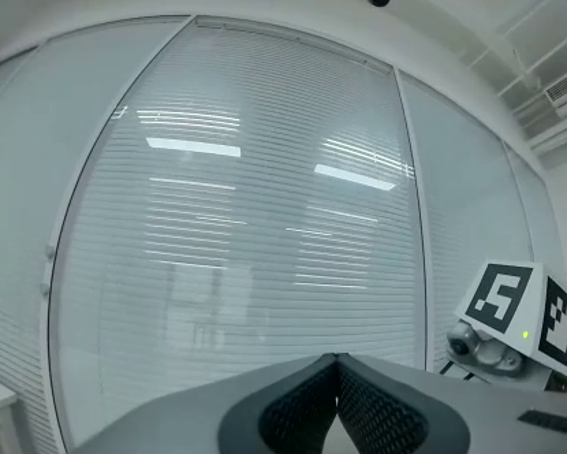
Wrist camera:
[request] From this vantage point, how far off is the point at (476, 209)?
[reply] 27.6 inches.
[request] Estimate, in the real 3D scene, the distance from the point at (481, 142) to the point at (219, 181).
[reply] 59.8 inches.
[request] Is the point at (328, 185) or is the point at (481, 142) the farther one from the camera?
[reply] The point at (481, 142).
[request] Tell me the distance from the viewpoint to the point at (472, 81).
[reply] 50.5 inches.
